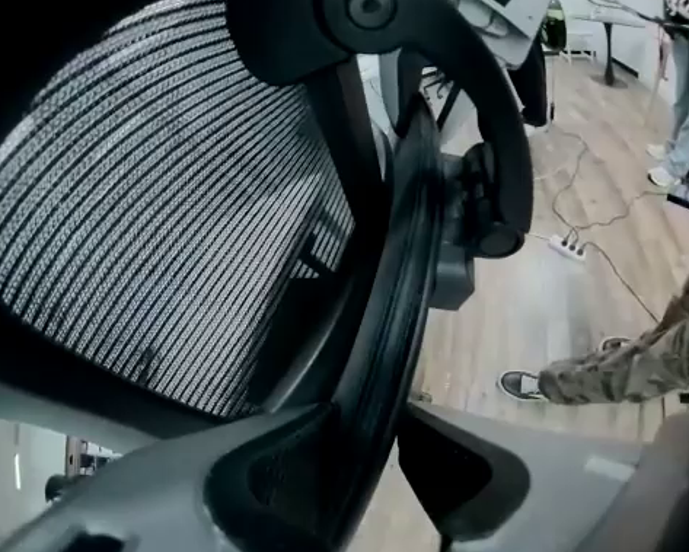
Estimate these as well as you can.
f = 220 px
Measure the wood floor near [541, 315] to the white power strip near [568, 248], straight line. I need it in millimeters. 351 mm
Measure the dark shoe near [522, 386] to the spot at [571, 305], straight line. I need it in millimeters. 397 mm
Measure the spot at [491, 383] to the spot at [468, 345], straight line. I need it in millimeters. 180 mm
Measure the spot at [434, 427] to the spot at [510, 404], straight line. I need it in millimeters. 876 mm
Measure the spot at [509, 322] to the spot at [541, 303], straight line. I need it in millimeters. 162 mm
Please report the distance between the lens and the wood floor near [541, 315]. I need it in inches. 26.4 in
